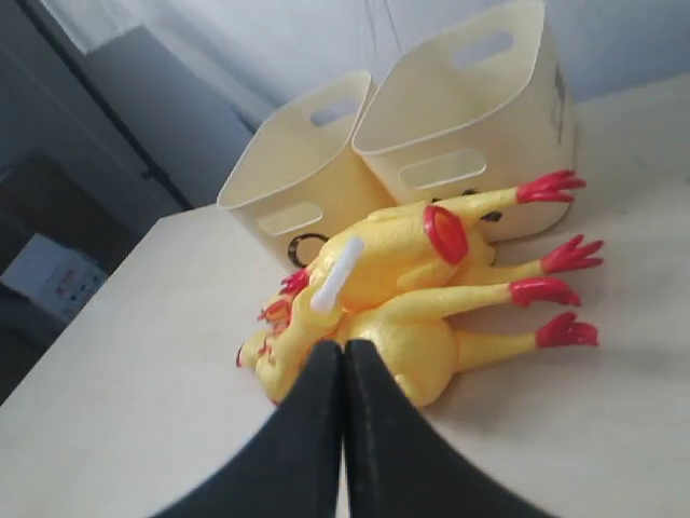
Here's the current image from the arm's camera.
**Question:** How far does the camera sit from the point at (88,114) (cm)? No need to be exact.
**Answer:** 151 cm or so.

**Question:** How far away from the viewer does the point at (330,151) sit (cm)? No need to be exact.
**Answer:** I'd estimate 77 cm.

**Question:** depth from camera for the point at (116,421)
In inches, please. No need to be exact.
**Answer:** I'd estimate 26 in.

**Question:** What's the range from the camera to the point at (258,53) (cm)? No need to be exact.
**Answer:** Somewhere near 98 cm.

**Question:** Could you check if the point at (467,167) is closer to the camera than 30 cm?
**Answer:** Nope

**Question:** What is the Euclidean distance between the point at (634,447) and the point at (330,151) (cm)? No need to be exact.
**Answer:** ~54 cm

